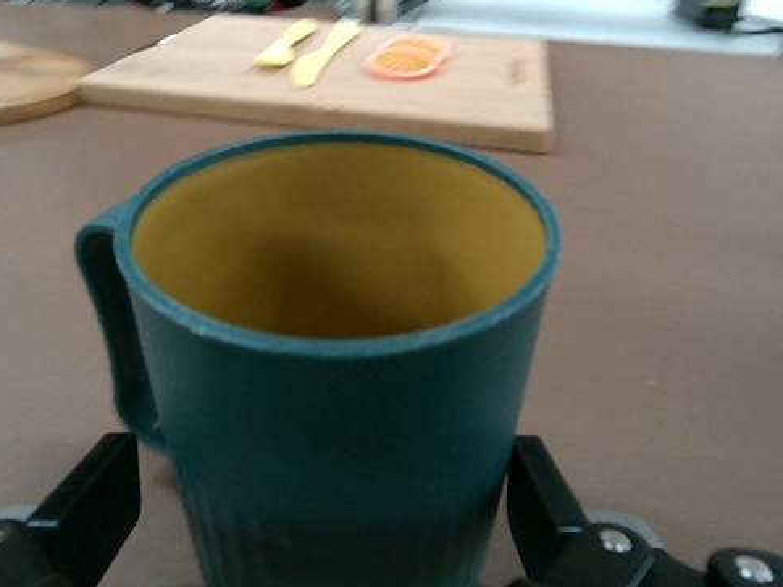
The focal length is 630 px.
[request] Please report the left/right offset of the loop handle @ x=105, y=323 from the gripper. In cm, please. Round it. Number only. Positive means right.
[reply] -5
